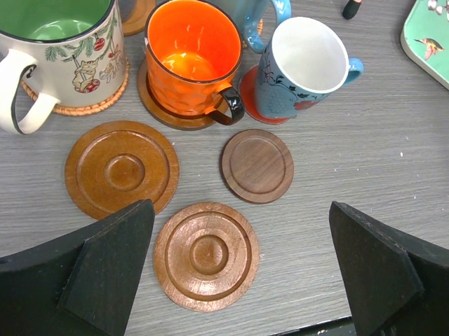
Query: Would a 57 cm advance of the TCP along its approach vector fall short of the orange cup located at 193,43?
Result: No
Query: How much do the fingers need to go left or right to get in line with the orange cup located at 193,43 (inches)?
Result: Left 2.1 in
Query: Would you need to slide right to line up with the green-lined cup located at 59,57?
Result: No
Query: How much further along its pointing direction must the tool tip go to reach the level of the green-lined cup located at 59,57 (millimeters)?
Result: Approximately 130 mm
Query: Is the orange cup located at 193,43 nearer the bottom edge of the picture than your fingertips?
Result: No
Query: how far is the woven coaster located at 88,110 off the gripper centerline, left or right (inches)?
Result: Left 6.4 in
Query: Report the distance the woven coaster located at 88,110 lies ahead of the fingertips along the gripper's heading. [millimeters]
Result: Approximately 168 mm
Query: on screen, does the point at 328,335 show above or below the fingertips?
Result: Below
